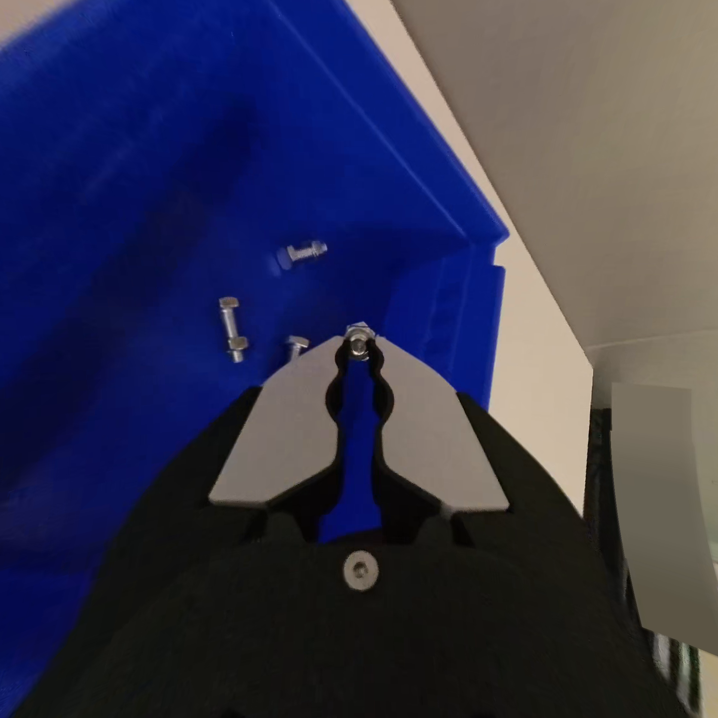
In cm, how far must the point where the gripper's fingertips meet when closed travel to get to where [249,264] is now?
10.6

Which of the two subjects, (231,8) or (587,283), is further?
(587,283)

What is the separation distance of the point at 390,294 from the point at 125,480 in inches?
9.06

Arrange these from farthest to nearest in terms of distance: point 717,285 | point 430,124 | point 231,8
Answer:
point 717,285 → point 430,124 → point 231,8

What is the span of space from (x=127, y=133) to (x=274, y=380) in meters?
0.118

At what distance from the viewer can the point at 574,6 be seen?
0.301 metres

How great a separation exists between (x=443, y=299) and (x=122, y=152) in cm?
20.1

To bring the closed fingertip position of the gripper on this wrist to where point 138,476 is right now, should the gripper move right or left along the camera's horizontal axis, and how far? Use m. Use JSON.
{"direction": "left", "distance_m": 0.109}

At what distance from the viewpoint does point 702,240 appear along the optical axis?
403 mm

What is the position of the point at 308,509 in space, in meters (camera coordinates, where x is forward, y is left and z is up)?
(0.071, 0.012, -0.036)

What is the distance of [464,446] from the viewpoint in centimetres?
7.4

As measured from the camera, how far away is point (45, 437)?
5.18 inches

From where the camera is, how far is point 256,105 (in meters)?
0.187

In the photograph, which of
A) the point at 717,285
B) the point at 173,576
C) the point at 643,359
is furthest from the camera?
the point at 643,359

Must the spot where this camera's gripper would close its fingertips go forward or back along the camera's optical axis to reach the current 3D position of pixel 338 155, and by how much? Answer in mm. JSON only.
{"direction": "forward", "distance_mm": 58}

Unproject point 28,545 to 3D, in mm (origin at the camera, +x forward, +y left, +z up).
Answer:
(125, 137, -77)

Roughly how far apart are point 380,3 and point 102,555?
0.543 metres

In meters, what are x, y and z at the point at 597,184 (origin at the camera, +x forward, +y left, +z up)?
(0.405, -0.320, 0.234)

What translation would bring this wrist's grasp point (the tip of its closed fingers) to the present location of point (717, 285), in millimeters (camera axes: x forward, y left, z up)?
(294, -520, 96)

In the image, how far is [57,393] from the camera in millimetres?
136

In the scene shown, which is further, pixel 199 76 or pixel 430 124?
pixel 430 124

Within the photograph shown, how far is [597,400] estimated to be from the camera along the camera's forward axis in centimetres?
72.1

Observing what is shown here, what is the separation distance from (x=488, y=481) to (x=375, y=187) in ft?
0.695

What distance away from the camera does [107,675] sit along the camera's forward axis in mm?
38

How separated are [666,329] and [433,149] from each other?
0.598m

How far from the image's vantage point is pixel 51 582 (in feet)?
0.417

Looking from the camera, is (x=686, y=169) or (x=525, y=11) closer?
(x=525, y=11)
